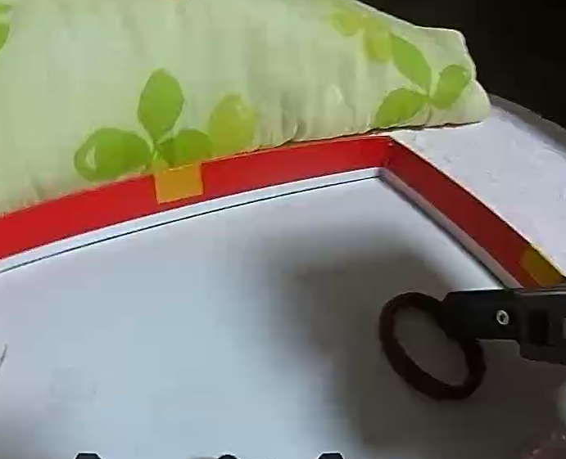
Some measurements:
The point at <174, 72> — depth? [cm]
28.9 centimetres
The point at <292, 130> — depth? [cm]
34.0 centimetres
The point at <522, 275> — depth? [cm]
23.9 centimetres
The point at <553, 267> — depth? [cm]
22.3 centimetres
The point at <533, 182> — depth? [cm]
37.5 centimetres
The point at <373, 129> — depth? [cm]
38.9 centimetres
